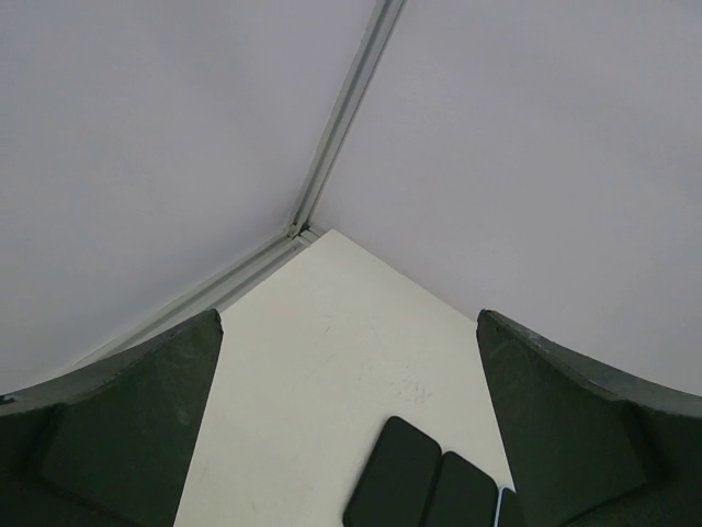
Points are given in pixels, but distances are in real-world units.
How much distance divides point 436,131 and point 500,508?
0.504 metres

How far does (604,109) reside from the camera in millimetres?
537

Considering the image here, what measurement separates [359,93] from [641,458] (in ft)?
2.138

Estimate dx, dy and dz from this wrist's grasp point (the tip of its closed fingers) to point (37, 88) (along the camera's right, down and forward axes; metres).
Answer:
(-0.189, -0.127, 0.108)

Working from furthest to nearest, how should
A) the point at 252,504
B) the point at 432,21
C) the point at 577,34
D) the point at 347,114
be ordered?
1. the point at 347,114
2. the point at 432,21
3. the point at 577,34
4. the point at 252,504

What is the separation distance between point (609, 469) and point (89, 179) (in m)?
0.376

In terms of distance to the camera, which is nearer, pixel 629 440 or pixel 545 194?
pixel 629 440

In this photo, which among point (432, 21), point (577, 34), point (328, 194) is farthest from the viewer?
point (328, 194)

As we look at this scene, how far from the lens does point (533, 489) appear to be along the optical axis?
10.3cm

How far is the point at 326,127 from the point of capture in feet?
2.212

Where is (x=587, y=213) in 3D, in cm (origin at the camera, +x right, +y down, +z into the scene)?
(33.1, -8.1, 60.5)

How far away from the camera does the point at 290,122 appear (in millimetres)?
566

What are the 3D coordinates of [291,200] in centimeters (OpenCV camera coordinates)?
(-10.7, -12.1, 74.1)

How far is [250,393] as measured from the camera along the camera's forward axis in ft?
1.563

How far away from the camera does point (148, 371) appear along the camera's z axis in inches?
3.84

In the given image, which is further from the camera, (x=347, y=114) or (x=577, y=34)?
(x=347, y=114)

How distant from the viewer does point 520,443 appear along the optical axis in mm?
111

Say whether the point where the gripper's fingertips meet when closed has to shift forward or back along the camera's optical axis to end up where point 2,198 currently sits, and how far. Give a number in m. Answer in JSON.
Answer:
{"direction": "forward", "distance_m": 0.130}

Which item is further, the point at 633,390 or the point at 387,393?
the point at 387,393

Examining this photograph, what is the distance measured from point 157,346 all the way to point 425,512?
0.424 m

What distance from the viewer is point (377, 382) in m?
0.561

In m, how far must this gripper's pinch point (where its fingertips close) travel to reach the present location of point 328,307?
0.486

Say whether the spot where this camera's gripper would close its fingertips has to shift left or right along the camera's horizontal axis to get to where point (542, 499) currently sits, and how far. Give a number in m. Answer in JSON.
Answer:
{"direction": "right", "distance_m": 0.045}

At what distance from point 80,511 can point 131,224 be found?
0.382 meters

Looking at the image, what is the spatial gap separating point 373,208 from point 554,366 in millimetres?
670

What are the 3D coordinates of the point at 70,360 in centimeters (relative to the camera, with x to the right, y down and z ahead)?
(-30.1, 9.6, 45.3)

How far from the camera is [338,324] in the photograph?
2.022 feet
